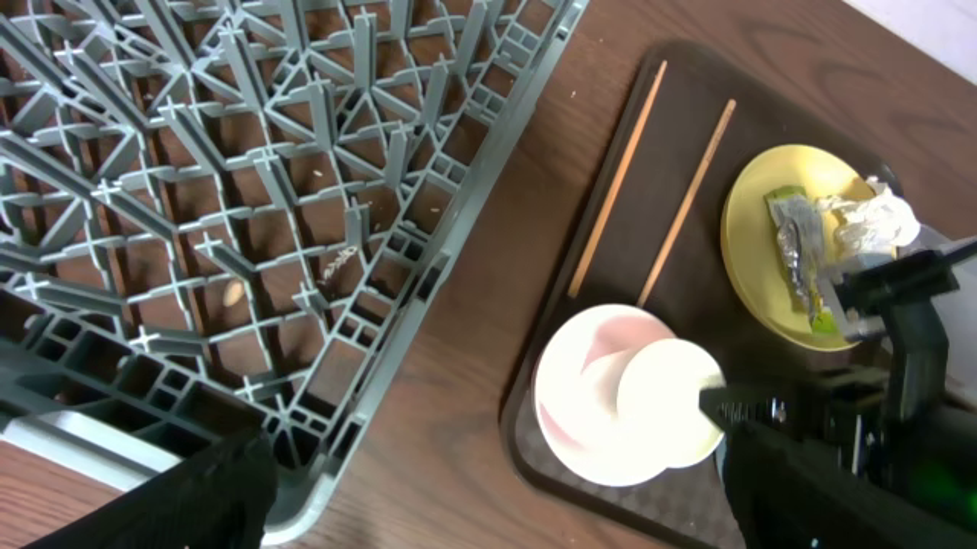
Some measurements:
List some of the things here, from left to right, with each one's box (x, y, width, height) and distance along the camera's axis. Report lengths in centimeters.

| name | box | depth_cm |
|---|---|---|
| gray dish rack | [0, 0, 586, 544] | 32.6 |
| dark brown tray | [501, 43, 398, 504] | 41.3 |
| wooden chopstick | [568, 61, 99, 238] | 38.7 |
| yellow plate | [721, 145, 152, 206] | 43.1 |

